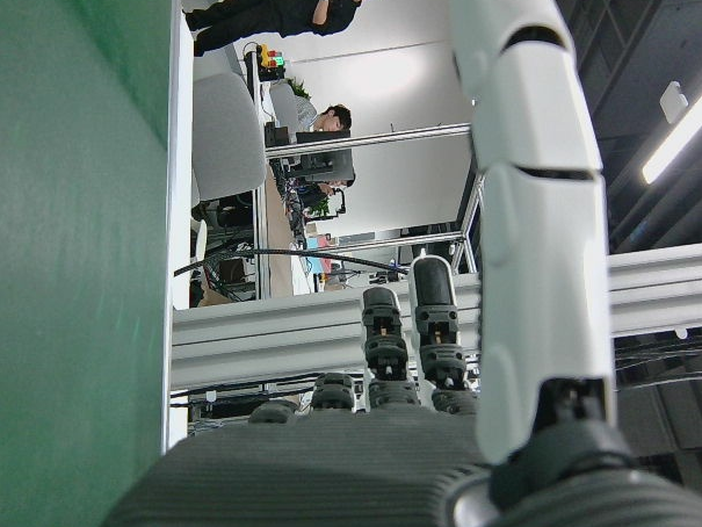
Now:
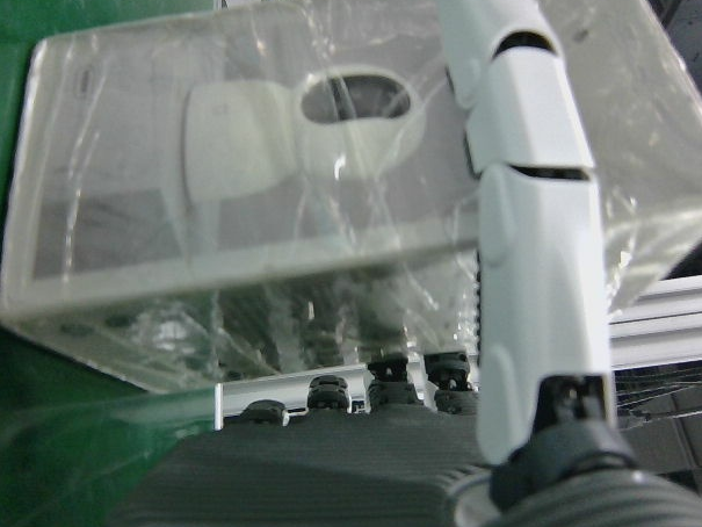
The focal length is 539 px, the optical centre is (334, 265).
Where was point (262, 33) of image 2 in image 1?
out of view
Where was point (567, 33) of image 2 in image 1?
out of view
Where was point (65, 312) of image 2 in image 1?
out of view
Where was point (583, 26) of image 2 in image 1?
out of view
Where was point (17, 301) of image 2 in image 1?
out of view
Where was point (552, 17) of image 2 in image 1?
out of view
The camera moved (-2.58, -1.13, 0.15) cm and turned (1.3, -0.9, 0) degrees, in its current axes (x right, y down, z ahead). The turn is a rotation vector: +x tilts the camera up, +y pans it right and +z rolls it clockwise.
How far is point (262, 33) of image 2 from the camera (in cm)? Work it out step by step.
Same point in image 1: out of view, so can't triangulate
Estimated depth ≈ 12.9 cm
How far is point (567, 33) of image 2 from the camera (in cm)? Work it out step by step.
Same point in image 1: out of view, so can't triangulate
Estimated depth ≈ 12.1 cm
